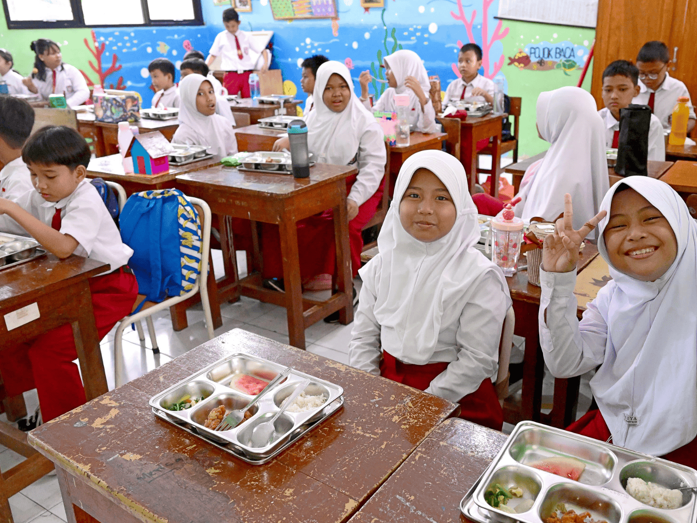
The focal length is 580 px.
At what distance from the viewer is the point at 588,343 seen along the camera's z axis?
1407 millimetres

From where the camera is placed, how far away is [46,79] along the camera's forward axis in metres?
7.10

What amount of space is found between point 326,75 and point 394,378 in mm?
2400

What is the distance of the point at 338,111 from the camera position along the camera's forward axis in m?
3.64

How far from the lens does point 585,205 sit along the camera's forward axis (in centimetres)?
242

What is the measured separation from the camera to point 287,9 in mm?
8218

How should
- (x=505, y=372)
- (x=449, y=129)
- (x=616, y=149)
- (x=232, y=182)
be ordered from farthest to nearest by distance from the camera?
1. (x=449, y=129)
2. (x=616, y=149)
3. (x=232, y=182)
4. (x=505, y=372)

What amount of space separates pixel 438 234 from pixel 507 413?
0.86 metres

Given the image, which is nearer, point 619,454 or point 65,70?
point 619,454

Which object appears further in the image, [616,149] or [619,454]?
[616,149]

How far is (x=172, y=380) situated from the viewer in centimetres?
136

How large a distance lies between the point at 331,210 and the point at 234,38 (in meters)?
6.11

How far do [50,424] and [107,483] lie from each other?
275 millimetres

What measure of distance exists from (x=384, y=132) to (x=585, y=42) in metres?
3.15

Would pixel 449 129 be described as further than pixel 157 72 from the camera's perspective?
No

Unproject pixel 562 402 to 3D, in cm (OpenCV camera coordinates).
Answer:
(71, 47, 188)

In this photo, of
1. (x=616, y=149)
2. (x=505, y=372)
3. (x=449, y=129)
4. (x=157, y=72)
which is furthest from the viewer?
(x=157, y=72)

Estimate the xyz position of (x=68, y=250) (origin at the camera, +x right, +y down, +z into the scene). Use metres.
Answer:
(-0.95, -0.04, 2.07)

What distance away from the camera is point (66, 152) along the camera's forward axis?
2187 mm

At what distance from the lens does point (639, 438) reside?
1.27 metres

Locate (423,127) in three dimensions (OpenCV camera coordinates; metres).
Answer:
(0.59, -1.05, 4.55)

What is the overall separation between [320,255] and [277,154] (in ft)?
2.10

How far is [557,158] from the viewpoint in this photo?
2442mm
